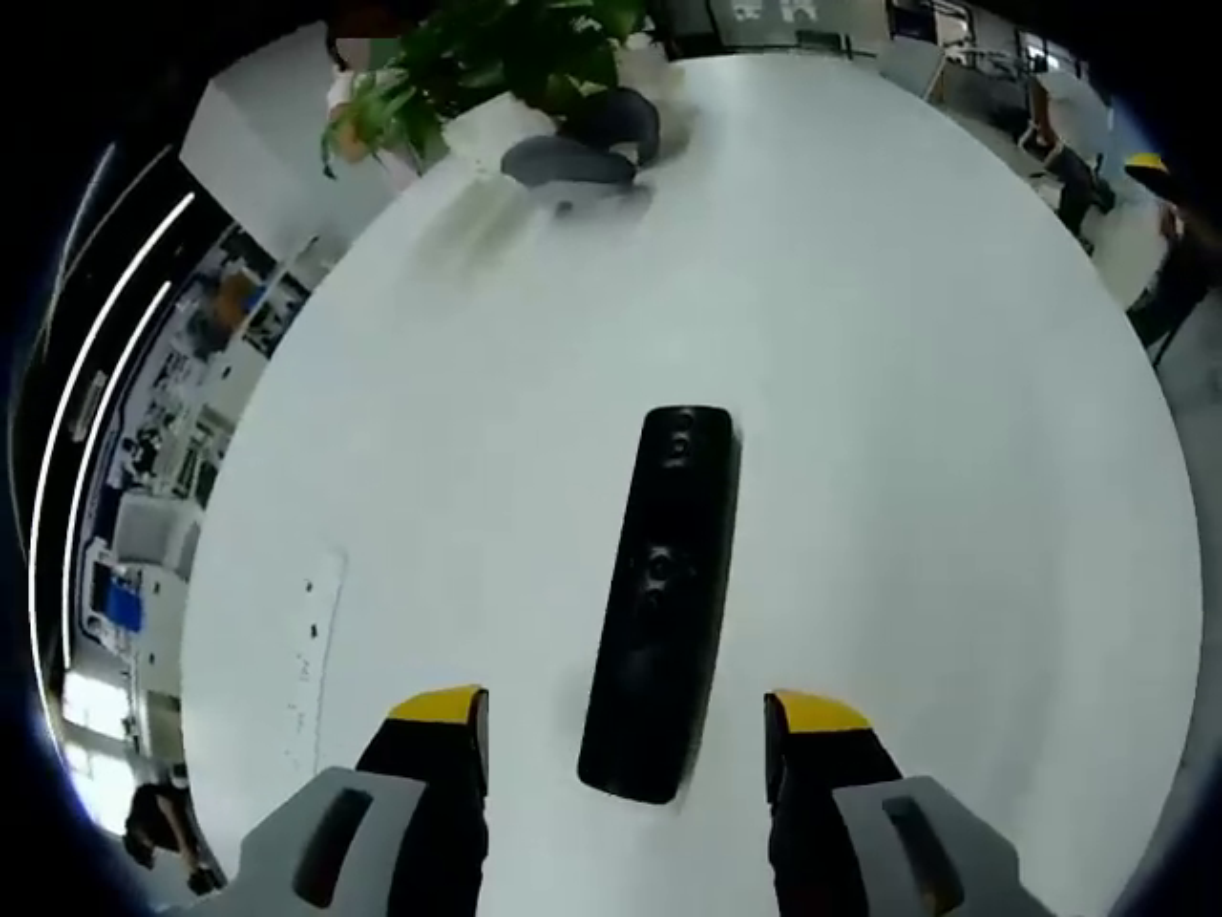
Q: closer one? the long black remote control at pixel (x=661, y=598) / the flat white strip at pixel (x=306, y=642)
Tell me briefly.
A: The long black remote control is nearer.
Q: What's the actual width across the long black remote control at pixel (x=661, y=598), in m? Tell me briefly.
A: 0.041 m, roughly.
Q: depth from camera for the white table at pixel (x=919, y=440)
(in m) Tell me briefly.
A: Roughly 0.138 m.
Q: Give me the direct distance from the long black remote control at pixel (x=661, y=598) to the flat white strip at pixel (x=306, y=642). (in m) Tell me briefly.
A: I get 0.257 m.
